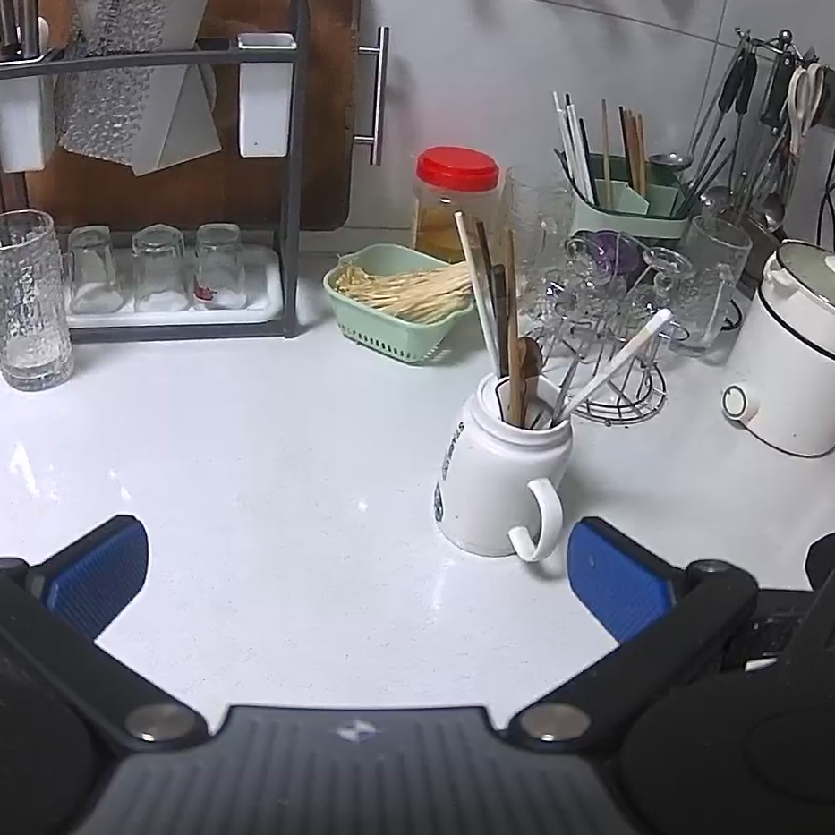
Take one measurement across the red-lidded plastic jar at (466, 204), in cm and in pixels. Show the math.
Actual size ≈ 9.4 cm
Edges: (415, 202), (498, 206)
Size in the image = √((498 - 415)² + (206 - 202)²) = 83 px
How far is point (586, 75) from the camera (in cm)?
72.4
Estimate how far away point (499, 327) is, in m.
0.413
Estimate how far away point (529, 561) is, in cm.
49.6
